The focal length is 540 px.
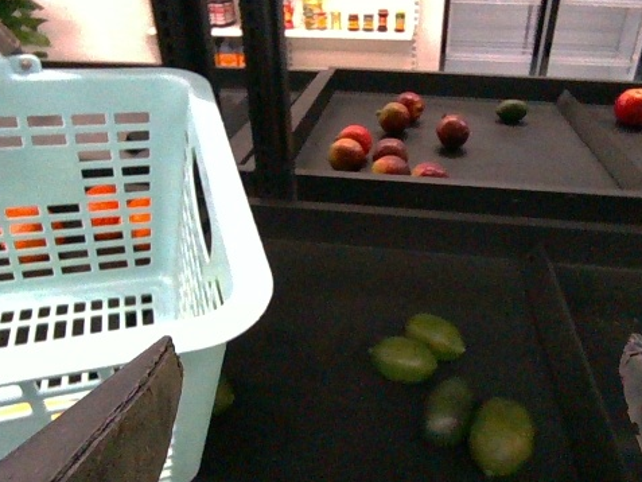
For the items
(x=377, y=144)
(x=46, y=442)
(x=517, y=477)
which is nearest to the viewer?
(x=46, y=442)

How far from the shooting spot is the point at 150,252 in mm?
471

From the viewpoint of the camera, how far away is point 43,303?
459 millimetres

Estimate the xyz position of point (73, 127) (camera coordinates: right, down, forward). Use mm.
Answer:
(-184, -85, 404)

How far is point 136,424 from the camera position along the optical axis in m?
0.084

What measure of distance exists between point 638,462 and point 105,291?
0.454 meters

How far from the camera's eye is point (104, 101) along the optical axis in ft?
1.320

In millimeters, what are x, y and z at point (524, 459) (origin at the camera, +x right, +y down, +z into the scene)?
(210, 226, 545)

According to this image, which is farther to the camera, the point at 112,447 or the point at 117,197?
the point at 117,197

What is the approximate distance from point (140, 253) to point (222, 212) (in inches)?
8.51

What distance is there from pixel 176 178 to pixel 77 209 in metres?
0.084

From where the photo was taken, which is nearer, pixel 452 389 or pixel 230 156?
pixel 230 156

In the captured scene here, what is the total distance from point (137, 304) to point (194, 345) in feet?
0.897

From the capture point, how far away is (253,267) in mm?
247

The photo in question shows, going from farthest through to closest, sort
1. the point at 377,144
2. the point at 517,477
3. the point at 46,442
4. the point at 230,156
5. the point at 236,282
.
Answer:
the point at 377,144 > the point at 517,477 > the point at 230,156 > the point at 236,282 > the point at 46,442

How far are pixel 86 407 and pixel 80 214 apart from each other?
39.1 centimetres

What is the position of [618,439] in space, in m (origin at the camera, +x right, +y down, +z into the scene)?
(0.052, 0.035, 0.092)

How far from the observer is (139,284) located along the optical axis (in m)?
0.481

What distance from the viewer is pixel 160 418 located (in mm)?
95

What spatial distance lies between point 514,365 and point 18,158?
0.591 meters

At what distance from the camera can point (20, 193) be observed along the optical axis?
0.420m

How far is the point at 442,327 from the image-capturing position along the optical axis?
685mm

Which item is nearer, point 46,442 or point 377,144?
point 46,442
